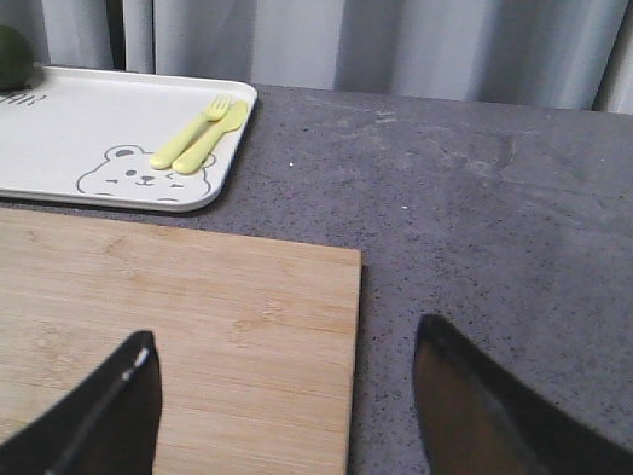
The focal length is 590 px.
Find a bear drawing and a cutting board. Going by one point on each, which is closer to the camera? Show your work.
Bear drawing: at (123, 175), depth ~ 52.4 cm
Cutting board: at (6, 322), depth ~ 35.4 cm
Comparison: 35.4 < 52.4
Closer to the camera: cutting board
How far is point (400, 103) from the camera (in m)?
0.686
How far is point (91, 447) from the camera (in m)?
0.076
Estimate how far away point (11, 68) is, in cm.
64.1
